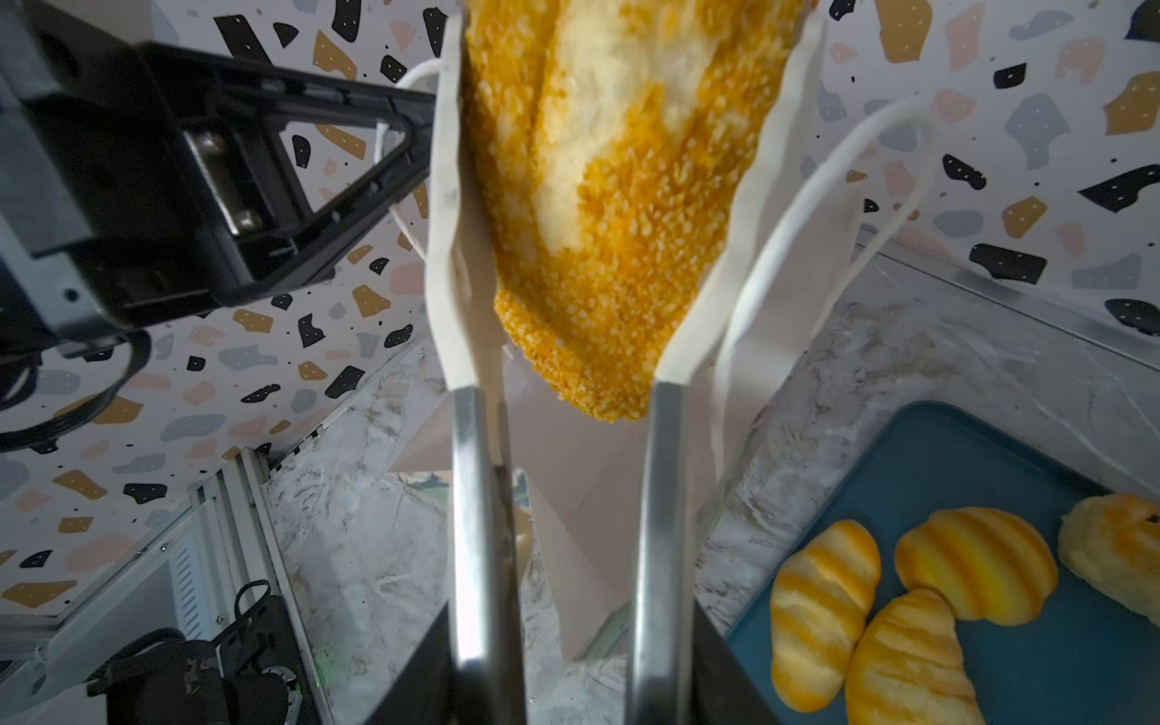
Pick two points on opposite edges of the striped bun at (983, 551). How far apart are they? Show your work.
Actual size ~ 7.6 cm
Opposite edges: (951, 608), (1007, 512)
Size in the image = sqrt((1007 - 951)**2 + (608 - 512)**2) = 111 px
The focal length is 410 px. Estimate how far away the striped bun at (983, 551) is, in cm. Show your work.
Depth = focal length * actual size / size in the image = 410 * 7.6 / 111 = 28.1 cm
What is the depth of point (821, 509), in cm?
34.1
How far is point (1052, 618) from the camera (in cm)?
28.1
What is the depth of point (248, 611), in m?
0.434
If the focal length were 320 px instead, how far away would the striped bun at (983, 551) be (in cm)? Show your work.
Depth = focal length * actual size / size in the image = 320 * 7.6 / 111 = 21.9 cm
